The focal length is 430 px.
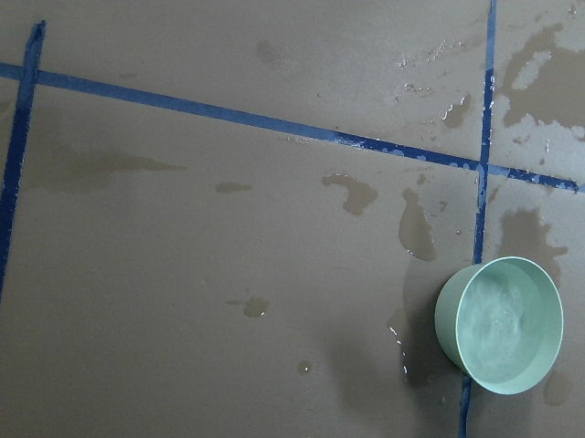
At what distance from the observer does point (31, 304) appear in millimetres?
292

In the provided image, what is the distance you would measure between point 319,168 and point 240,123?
0.248ft

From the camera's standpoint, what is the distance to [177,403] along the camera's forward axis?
32.0 cm

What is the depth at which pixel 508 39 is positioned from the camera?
43.7cm

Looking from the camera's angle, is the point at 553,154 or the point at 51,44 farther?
the point at 553,154

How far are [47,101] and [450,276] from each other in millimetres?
365

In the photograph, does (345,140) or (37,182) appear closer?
(37,182)

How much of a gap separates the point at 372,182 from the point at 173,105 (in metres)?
0.180

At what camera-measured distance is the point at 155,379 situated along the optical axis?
12.41 inches

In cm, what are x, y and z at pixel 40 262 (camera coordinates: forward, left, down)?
(29.4, 17.5, 2.8)

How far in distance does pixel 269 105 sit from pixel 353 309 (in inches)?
7.40

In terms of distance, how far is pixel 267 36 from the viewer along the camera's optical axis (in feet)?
1.159

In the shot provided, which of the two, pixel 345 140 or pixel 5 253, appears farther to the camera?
pixel 345 140

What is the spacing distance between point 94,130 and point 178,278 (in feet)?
0.408

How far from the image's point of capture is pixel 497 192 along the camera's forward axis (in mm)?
425

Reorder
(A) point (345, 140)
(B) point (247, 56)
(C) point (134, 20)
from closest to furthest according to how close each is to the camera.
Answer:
(C) point (134, 20) → (B) point (247, 56) → (A) point (345, 140)

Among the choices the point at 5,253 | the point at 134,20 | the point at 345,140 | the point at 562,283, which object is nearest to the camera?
the point at 5,253

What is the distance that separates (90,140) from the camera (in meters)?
0.307

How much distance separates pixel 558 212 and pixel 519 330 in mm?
139

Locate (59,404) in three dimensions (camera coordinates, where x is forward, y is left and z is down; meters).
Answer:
(0.294, 0.162, 0.128)

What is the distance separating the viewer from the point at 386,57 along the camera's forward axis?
0.389 metres

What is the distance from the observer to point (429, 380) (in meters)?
0.390

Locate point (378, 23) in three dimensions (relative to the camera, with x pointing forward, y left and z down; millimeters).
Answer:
(388, -78, -181)
